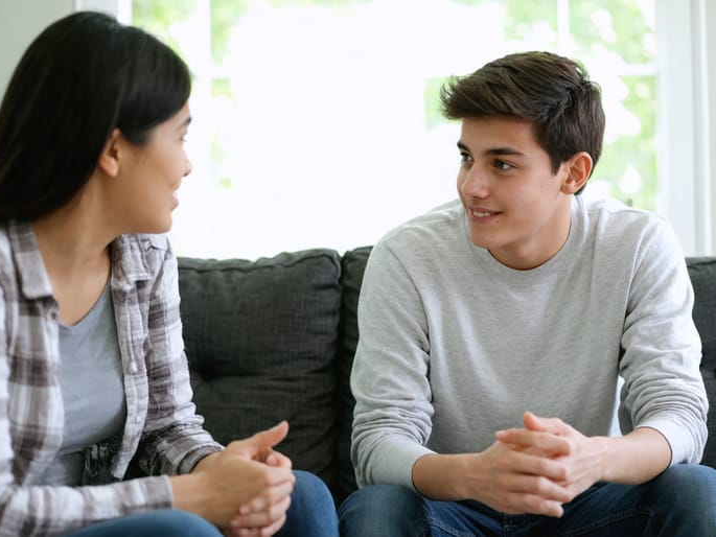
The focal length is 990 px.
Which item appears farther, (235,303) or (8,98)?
(235,303)

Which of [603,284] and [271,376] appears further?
[271,376]

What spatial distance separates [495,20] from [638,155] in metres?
0.57

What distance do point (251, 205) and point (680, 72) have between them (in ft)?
4.23

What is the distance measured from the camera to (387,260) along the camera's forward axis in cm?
185

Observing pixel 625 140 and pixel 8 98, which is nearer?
pixel 8 98

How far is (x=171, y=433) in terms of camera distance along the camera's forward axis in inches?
61.8

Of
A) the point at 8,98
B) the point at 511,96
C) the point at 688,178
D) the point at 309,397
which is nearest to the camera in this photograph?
the point at 8,98

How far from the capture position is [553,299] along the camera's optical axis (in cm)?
182

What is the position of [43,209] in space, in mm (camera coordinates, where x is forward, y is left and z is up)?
(1314, 414, 78)

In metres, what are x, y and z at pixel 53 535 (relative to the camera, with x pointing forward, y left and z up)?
(1.23, 0.37, -0.33)

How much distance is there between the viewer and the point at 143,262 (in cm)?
153

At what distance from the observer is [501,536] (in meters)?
1.67

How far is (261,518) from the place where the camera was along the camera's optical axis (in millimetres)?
1309

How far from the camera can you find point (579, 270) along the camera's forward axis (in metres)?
1.83

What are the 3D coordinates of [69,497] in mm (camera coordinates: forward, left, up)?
(1237, 357, -284)

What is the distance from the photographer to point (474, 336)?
1.80 meters

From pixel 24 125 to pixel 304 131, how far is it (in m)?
1.65

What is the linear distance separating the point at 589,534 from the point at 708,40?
169 cm

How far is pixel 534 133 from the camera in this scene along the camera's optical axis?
5.81ft

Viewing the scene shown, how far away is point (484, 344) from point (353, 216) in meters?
1.17

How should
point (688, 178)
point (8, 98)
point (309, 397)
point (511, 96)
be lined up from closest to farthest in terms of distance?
1. point (8, 98)
2. point (511, 96)
3. point (309, 397)
4. point (688, 178)

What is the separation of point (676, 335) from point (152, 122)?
0.96m
